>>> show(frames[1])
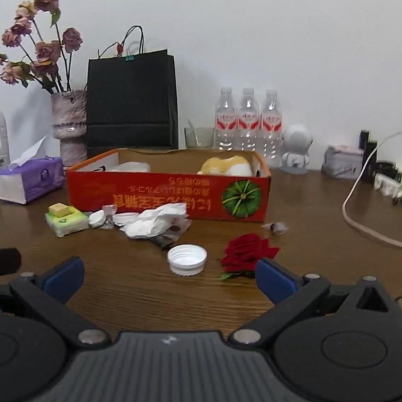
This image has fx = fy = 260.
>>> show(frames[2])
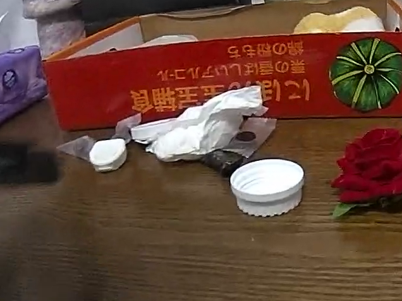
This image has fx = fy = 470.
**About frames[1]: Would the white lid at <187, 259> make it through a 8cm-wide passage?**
Yes.

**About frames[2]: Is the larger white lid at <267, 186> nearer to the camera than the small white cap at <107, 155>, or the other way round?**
larger white lid

